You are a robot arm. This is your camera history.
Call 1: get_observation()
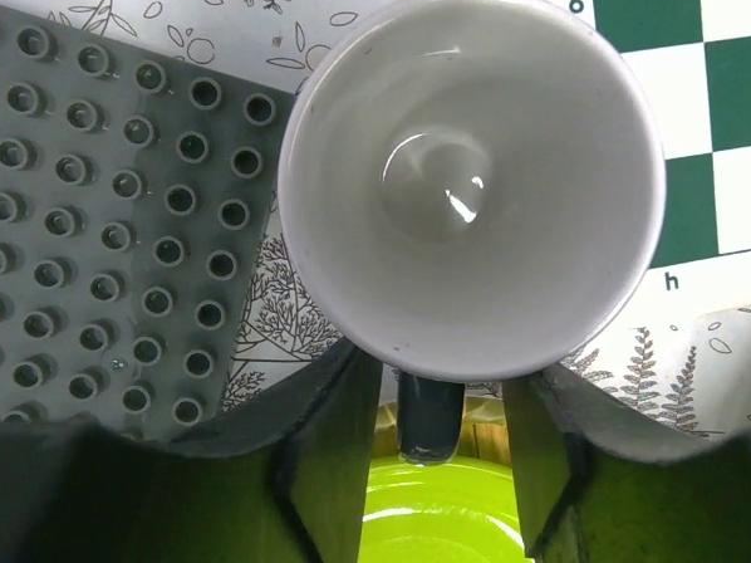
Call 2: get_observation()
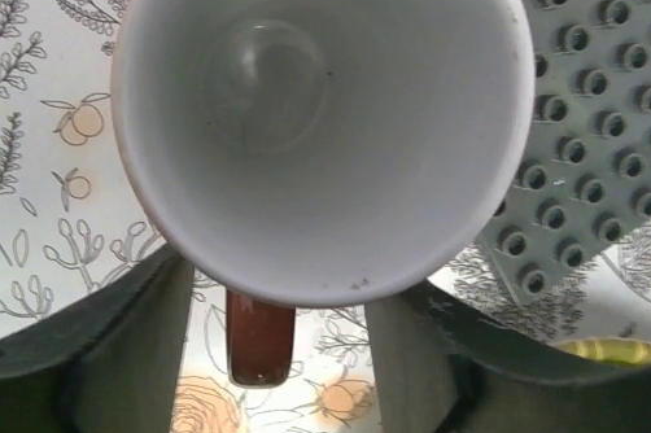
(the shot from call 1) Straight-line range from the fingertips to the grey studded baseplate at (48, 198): 122 mm.
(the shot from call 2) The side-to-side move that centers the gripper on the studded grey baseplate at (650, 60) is 123 mm right.
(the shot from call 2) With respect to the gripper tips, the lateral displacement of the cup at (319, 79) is 12 mm right.
